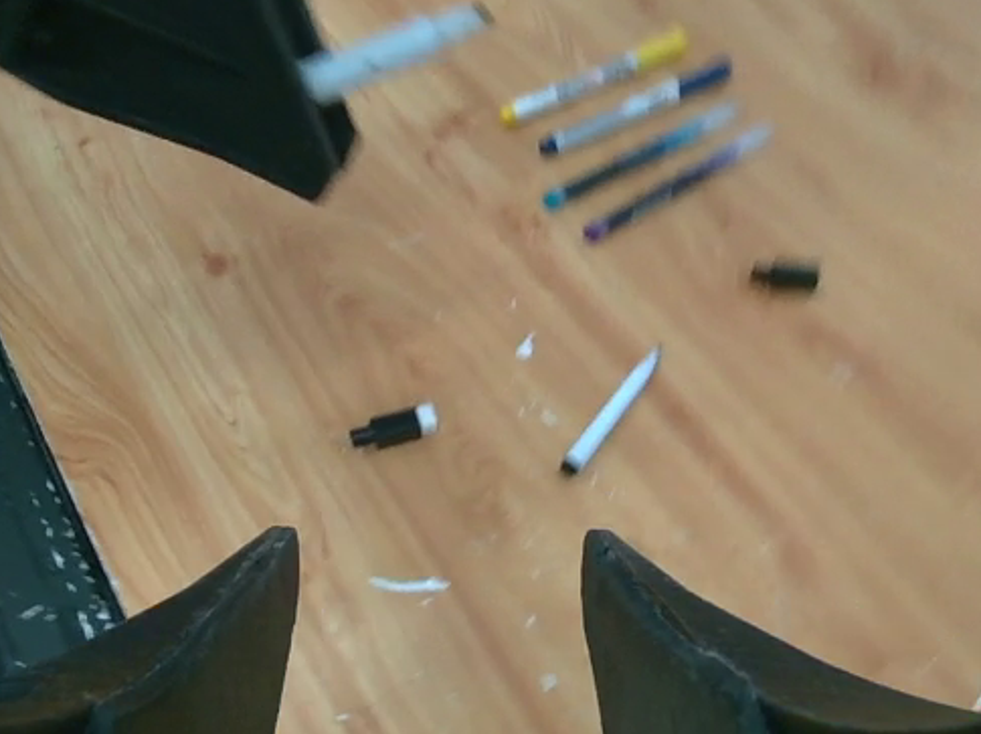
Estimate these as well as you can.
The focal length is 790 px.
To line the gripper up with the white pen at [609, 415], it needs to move 8.5cm right.
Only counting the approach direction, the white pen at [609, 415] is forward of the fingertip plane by 17.2cm.
